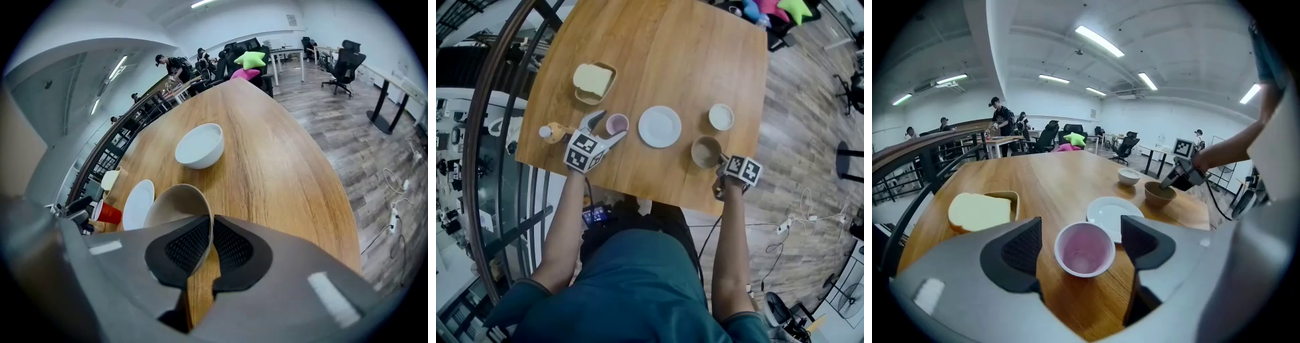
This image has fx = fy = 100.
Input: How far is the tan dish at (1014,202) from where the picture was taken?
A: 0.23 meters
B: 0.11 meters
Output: A
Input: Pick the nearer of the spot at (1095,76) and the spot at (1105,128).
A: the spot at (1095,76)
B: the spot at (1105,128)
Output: A
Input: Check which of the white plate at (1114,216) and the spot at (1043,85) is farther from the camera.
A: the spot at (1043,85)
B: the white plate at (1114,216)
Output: A
